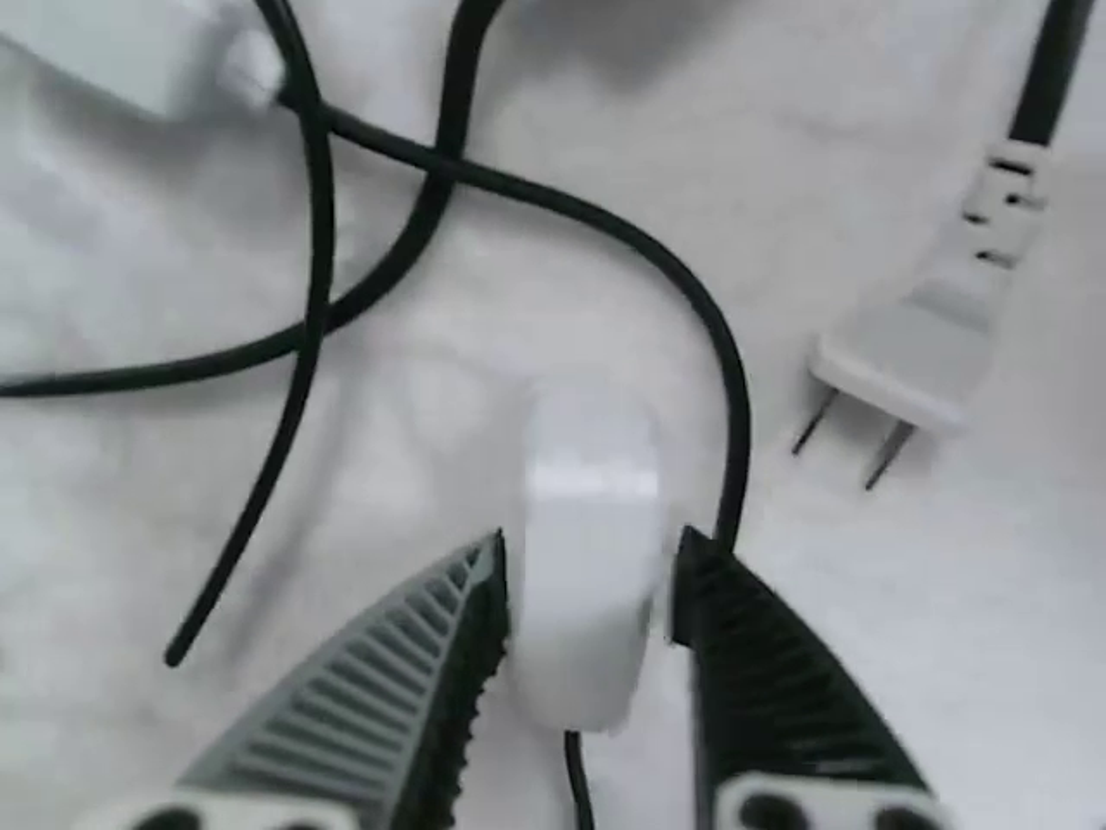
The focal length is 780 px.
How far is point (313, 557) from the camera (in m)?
0.150
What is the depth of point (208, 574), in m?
0.153
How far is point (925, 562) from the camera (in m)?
0.135
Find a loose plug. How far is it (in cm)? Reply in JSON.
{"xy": [908, 357], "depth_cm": 11.3}
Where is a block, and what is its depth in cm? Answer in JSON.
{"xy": [583, 517], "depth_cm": 10.2}
